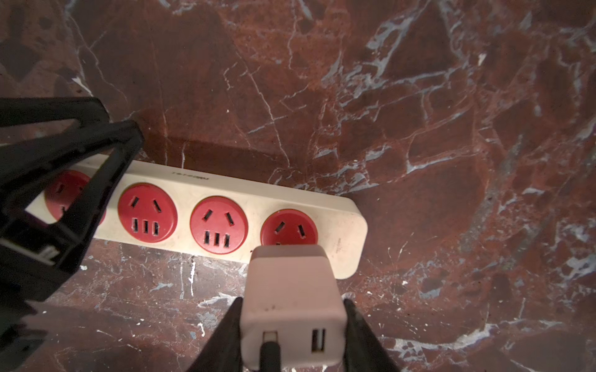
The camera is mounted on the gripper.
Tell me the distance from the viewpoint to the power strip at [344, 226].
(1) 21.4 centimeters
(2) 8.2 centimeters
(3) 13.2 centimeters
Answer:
(3)
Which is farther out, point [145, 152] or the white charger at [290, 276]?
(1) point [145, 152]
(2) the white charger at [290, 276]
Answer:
(1)
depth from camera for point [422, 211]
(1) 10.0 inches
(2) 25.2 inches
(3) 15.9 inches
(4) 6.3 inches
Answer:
(4)
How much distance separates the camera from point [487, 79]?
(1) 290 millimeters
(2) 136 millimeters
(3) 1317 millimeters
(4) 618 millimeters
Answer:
(2)
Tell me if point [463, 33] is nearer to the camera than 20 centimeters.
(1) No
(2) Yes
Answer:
(2)
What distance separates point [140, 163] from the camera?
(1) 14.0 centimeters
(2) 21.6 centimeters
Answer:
(1)
